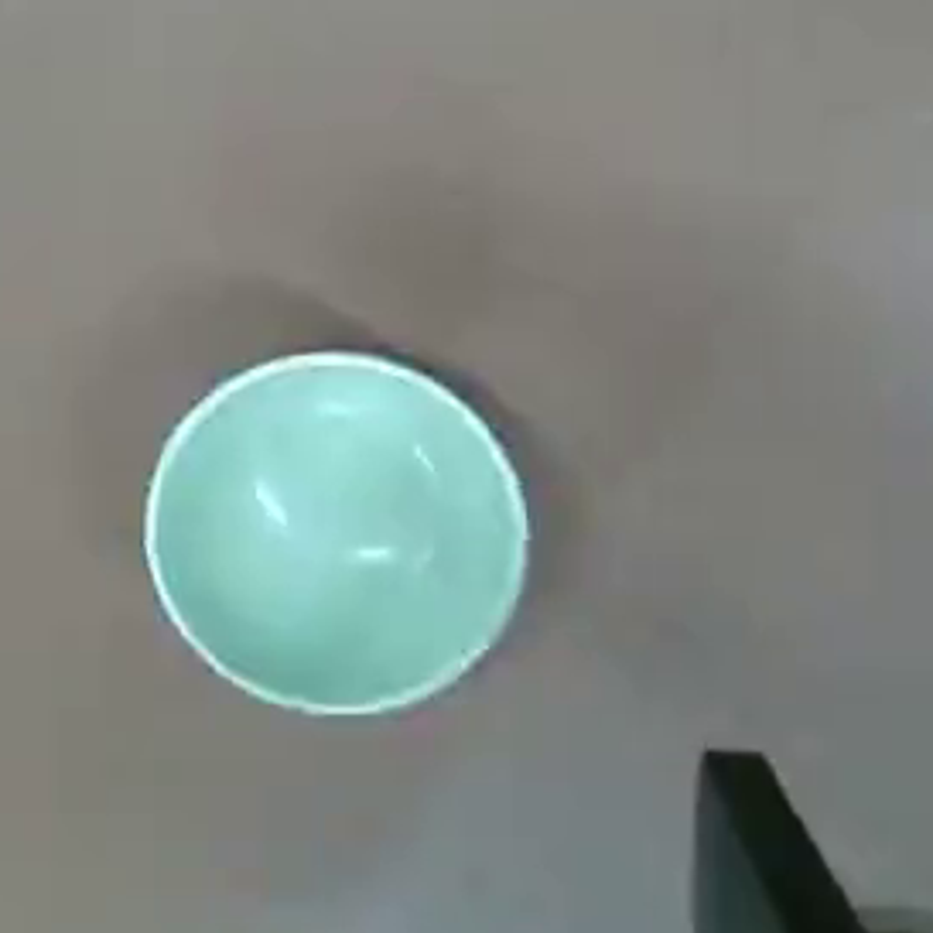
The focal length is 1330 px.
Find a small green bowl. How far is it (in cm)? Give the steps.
Pixel: (336, 524)
Endpoints: (145, 533), (528, 533)
Span in the image = 528 - 145 = 383 px
Actual span ≈ 12.8 cm
Depth = focal length · actual span / span in the image = 1330 · 12.8 / 383 = 44.4 cm
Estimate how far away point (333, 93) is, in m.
0.45
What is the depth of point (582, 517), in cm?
47.4
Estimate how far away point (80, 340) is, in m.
0.47
